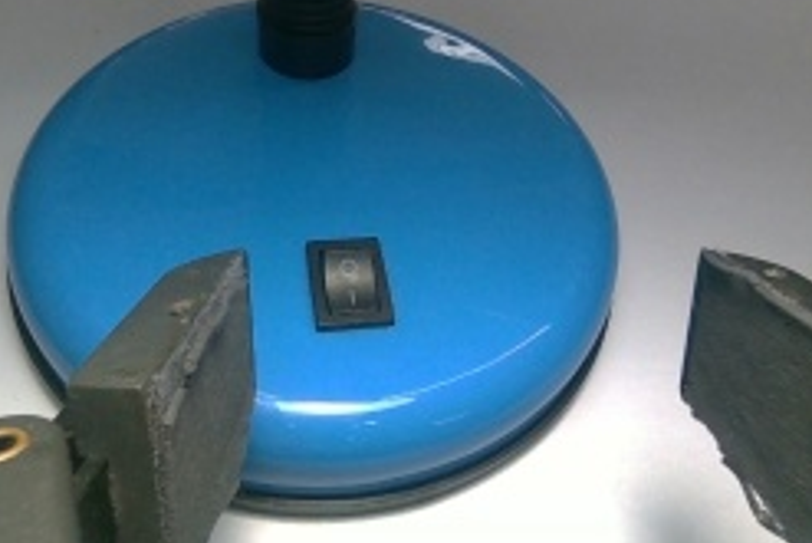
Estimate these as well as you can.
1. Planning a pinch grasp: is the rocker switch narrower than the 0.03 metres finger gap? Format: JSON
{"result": true}
